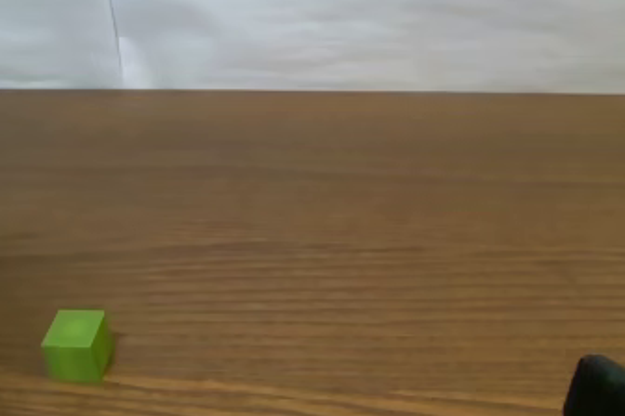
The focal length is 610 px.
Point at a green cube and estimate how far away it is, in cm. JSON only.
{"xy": [79, 344], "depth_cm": 30.9}
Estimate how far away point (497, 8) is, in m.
0.571
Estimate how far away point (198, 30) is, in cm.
61.6
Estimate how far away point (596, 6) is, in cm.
55.9
